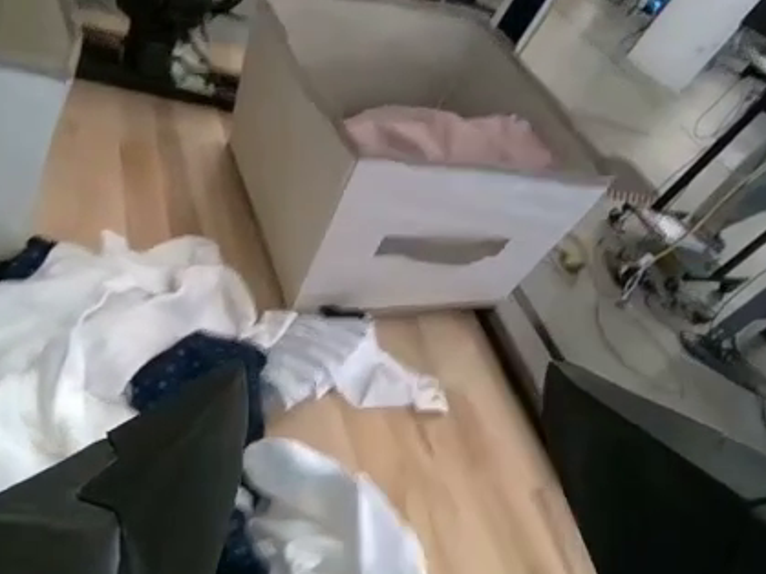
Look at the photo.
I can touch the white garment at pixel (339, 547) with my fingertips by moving 0.7 cm left, 22.6 cm down and 19.2 cm forward.
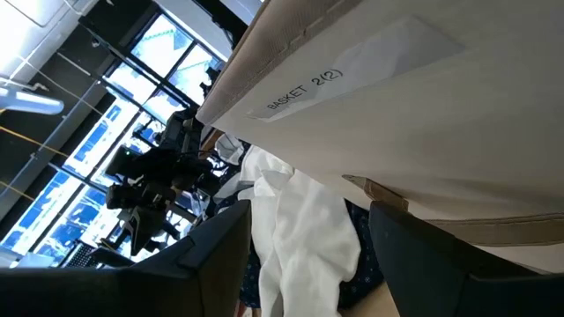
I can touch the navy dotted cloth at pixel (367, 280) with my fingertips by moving 5.2 cm right, 10.4 cm down and 7.7 cm forward.
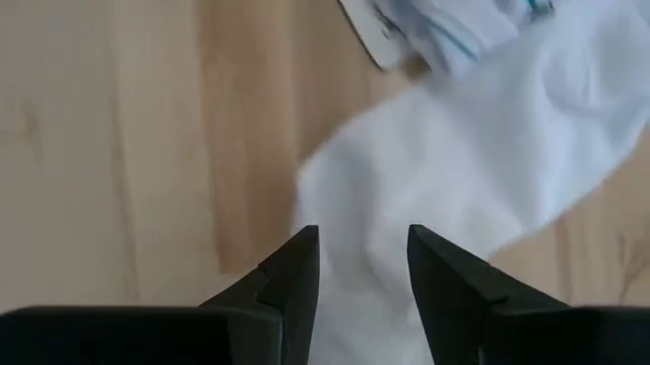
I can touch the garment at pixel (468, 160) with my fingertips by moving 5.0 cm right, 1.5 cm up and 4.0 cm forward.
